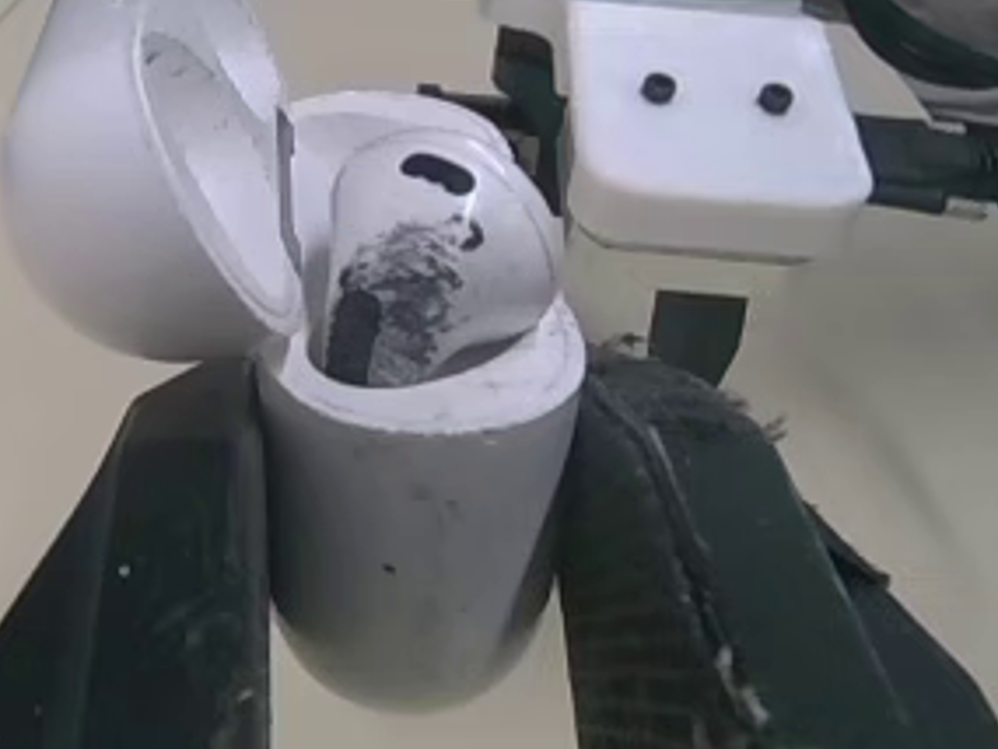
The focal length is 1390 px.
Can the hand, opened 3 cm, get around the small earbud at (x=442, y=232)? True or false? True.
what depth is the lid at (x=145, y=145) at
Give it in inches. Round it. It's about 3 in away.
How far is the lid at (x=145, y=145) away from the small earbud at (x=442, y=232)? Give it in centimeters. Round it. That's roughly 2 cm.
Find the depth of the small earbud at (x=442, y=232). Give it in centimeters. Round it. I'd say 8 cm.
